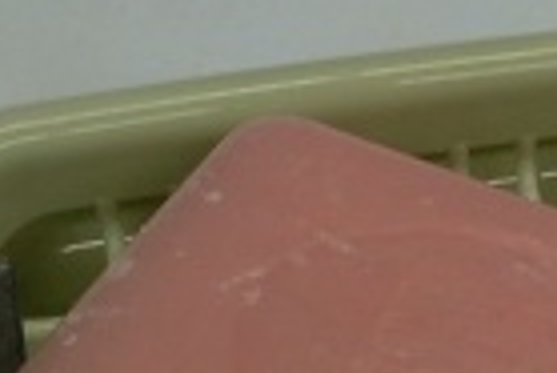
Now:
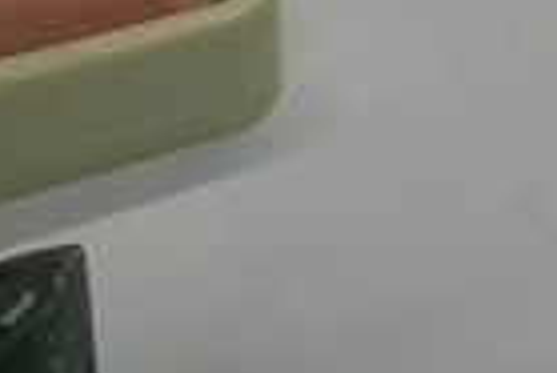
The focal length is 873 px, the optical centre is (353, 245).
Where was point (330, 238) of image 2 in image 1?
out of view
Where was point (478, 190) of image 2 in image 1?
out of view
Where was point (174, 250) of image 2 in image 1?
out of view
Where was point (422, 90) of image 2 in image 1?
out of view
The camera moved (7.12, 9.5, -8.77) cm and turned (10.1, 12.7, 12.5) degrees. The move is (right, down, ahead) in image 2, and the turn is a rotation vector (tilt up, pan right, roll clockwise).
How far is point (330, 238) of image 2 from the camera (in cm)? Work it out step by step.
Same point in image 1: out of view, so can't triangulate
Depth by eye ≈ 19.0 cm
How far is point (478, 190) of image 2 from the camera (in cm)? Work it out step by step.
Same point in image 1: out of view, so can't triangulate
Depth by eye ≈ 20.2 cm
